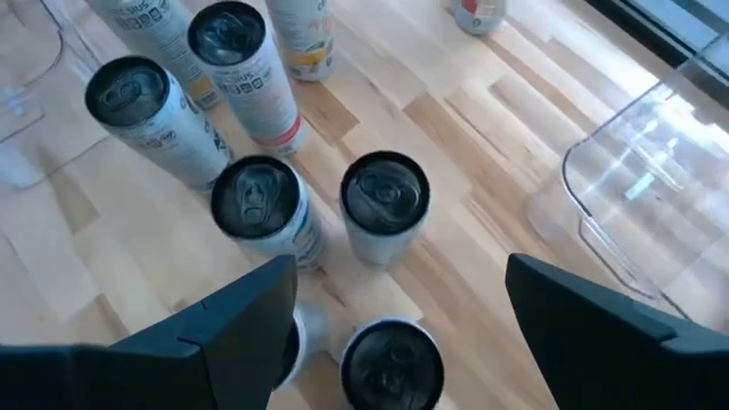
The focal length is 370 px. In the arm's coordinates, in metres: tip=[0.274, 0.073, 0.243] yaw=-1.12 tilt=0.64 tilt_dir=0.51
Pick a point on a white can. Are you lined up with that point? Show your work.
White can: at (308, 46)
Spot straight below the gripper: (392, 297)
Error right in the image ≈ -0.083 m
Error up in the image ≈ 0.244 m
Image right, in the arm's axes = (cos(yaw), sin(yaw)) = (cos(-1.12), sin(-1.12)) = (0.436, -0.900)
Image up, in the arm's axes = (-sin(yaw), cos(yaw)) = (0.900, 0.436)
Move = error right × image right + error up × image up = -0.083 × (0.436, -0.900) + 0.244 × (0.900, 0.436) = (0.183, 0.181) m
New position = tip + move = (0.274, 0.073) + (0.183, 0.181) = (0.457, 0.254) m
Distance to move = √(0.183² + 0.181²) = 0.257 m
Lined up (within 0.02 m)? 0.257 ≥ 0.02, so no
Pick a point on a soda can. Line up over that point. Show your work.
Soda can: at (140, 106)
Spot straight below the gripper: (392, 297)
Error right in the image ≈ -0.166 m
Error up in the image ≈ 0.115 m
Image right, in the arm's axes = (cos(yaw), sin(yaw)) = (cos(-1.12), sin(-1.12)) = (0.436, -0.900)
Image up, in the arm's axes = (-sin(yaw), cos(yaw)) = (0.900, 0.436)
Move = error right × image right + error up × image up = -0.166 × (0.436, -0.900) + 0.115 × (0.900, 0.436) = (0.031, 0.200) m
New position = tip + move = (0.274, 0.073) + (0.031, 0.200) = (0.305, 0.273) m
Distance to move = √(0.031² + 0.200²) = 0.202 m
Already lined up (within 0.02 m)? 0.202 ≥ 0.02, so no
